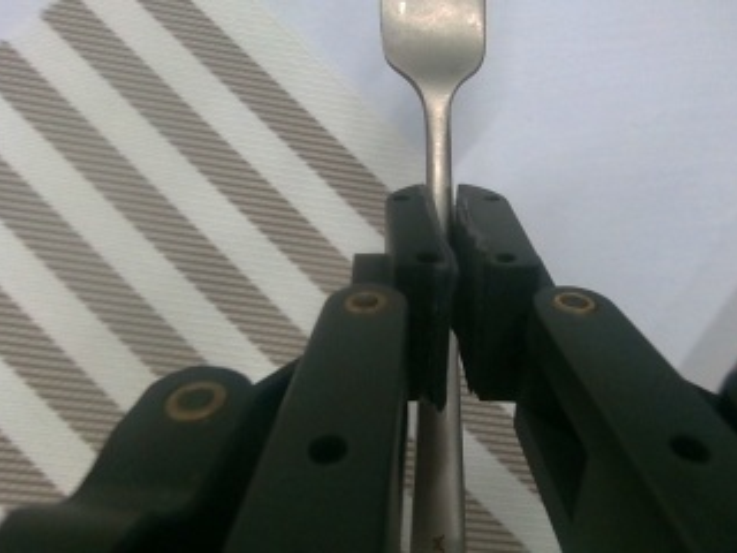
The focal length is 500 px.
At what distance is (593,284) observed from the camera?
141 mm

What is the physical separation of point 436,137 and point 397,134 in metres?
0.039

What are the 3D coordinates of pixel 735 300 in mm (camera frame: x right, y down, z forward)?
(111, 7, 141)

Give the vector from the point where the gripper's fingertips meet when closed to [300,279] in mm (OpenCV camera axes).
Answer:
(-31, 5, 31)

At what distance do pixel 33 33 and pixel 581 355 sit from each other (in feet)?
0.544

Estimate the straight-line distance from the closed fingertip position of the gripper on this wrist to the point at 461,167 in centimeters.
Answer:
4.9

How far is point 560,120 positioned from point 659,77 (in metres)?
0.038

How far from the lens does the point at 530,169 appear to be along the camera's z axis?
0.477 feet

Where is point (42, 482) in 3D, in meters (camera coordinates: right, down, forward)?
(-0.079, 0.050, 0.127)

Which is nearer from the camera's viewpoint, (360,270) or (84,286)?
(360,270)

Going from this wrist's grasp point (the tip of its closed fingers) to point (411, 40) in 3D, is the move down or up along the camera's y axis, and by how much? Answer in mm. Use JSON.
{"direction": "up", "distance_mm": 47}

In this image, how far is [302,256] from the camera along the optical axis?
139 millimetres

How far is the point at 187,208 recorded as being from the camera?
14.0 cm

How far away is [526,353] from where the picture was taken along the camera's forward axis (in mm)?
80

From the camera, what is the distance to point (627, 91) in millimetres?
151

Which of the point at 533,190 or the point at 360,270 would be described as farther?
the point at 533,190

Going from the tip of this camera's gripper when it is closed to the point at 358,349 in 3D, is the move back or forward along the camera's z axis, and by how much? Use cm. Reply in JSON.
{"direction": "back", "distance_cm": 3.9}

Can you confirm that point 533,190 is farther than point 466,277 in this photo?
Yes

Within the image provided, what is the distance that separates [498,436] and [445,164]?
0.074 metres

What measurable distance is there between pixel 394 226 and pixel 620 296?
0.084m

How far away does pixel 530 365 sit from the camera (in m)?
0.078

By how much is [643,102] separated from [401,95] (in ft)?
0.252

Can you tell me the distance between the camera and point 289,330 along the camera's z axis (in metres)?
0.135

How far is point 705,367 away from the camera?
0.138m

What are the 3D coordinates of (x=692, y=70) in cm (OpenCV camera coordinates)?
(10.5, -6.7, 15.3)
